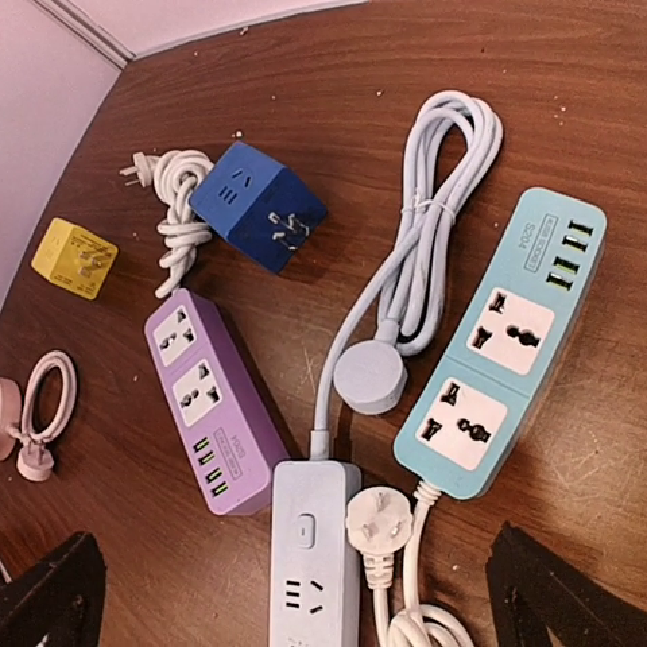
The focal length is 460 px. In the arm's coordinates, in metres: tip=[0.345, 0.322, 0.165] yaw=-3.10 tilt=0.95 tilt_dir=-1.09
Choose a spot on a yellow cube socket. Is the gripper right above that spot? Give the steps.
Yellow cube socket: pixel (74, 259)
Where the gripper would land: (449, 525)
Error right in the image ≈ -0.305 m
Error up in the image ≈ 0.234 m
Image right, in the arm's axes = (cos(yaw), sin(yaw)) = (cos(-3.10), sin(-3.10)) = (-0.999, -0.042)
Image up, in the arm's axes = (-sin(yaw), cos(yaw)) = (0.042, -0.999)
Move = error right × image right + error up × image up = -0.305 × (-0.999, -0.042) + 0.234 × (0.042, -0.999) = (0.315, -0.221) m
Target = tip + move = (0.345, 0.322) + (0.315, -0.221) = (0.660, 0.101) m
Distance to move = √(0.315² + (-0.221)²) = 0.385 m
Lined up (within 0.02 m)? 0.385 ≥ 0.02, so no
